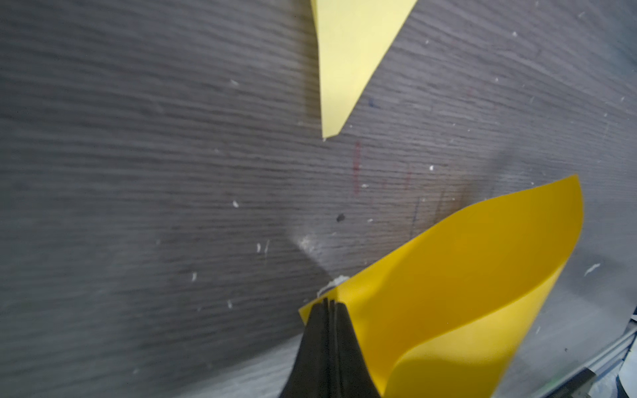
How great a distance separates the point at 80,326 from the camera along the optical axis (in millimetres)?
62

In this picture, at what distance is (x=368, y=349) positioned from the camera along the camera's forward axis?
88mm

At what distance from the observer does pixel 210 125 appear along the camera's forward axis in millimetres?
62

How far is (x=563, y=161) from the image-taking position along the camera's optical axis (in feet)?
0.49

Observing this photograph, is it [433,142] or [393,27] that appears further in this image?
[433,142]

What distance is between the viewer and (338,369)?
2.51 inches

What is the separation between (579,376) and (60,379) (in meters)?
0.53

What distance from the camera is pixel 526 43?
0.10m

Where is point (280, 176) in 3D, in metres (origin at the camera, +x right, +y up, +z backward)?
(-0.014, 0.005, -0.074)

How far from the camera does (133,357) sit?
0.07 meters

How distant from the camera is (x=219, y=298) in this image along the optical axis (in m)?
0.08

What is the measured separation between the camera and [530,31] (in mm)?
104

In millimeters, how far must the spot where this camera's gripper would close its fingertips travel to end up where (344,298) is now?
11

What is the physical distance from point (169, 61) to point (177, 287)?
0.200 feet

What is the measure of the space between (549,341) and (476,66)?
0.978 feet

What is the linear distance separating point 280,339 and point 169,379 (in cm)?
3.9

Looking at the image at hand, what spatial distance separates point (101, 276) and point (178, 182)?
0.03 m

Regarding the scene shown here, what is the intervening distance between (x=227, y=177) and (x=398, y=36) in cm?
7.3

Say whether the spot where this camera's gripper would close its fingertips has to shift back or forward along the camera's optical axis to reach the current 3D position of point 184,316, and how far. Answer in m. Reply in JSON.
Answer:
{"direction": "back", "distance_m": 0.022}

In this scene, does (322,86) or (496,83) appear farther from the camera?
(496,83)

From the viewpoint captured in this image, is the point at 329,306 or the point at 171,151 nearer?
the point at 171,151

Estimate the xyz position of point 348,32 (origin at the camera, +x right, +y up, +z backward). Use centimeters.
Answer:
(0.7, 4.4, -6.6)

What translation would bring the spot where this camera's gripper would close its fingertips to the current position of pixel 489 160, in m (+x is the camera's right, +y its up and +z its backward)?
(0.086, 0.066, -0.021)

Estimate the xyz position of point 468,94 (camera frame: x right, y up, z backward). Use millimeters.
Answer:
(64, 40, -98)

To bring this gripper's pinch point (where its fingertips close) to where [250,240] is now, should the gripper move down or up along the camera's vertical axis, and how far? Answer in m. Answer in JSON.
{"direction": "up", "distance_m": 0.035}
